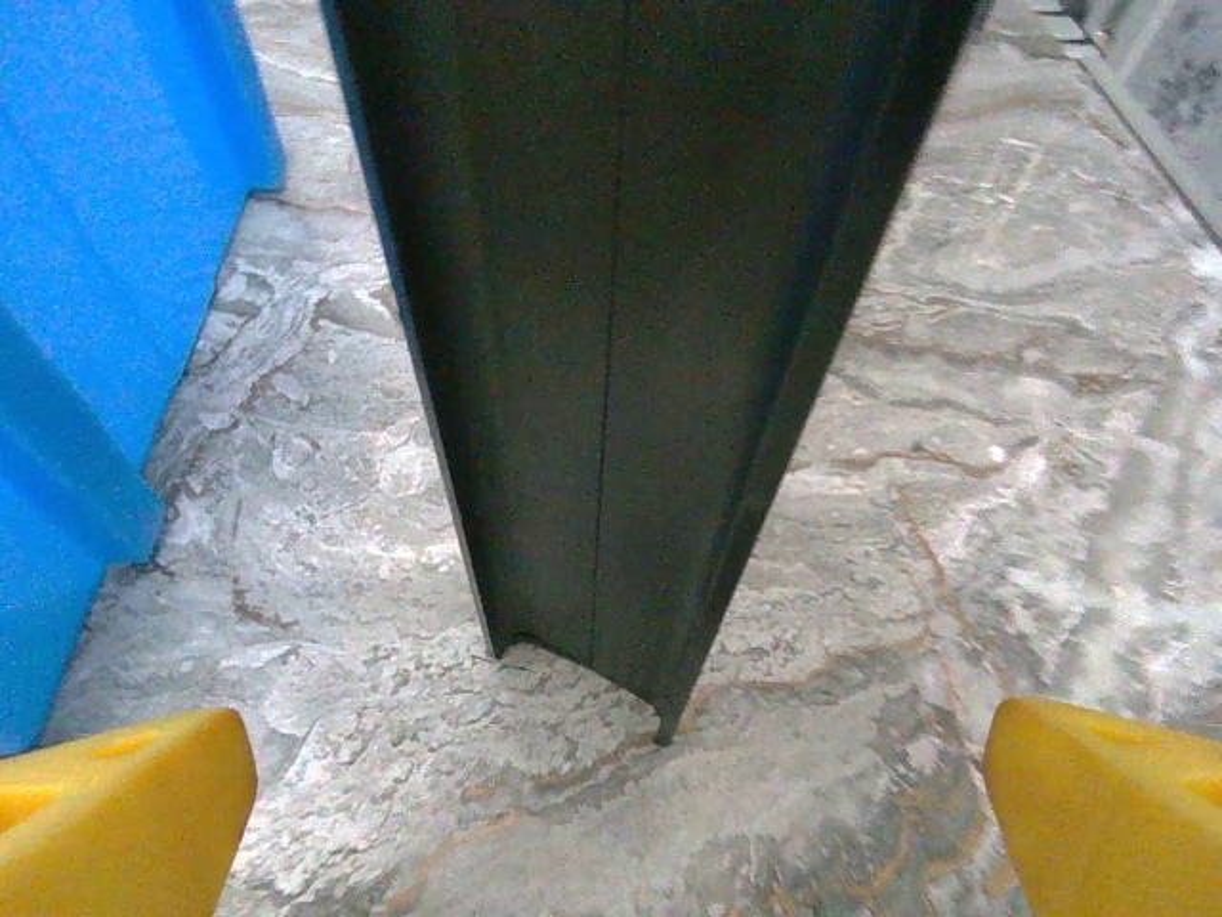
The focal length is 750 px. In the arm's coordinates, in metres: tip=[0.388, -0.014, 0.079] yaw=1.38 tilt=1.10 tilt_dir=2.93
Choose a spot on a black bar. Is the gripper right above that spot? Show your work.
Black bar: at (631, 325)
Where the gripper would land: (611, 842)
Error right in the picture ≈ 0.000 m
Error up in the picture ≈ 0.025 m
Picture right, in the arm's axes = (cos(yaw), sin(yaw)) = (cos(1.38), sin(1.38)) = (0.190, 0.982)
Picture up, in the arm's axes = (-sin(yaw), cos(yaw)) = (-0.982, 0.190)
Move = error right × picture right + error up × picture up = 0.000 × (0.190, 0.982) + 0.025 × (-0.982, 0.190) = (-0.025, 0.005) m
Target = tip + move = (0.388, -0.014) + (-0.025, 0.005) = (0.363, -0.009) m
Distance to move = √((-0.025)² + 0.005²) = 0.025 m
Lined up (within 0.02 m)? 0.025 ≥ 0.02, so no
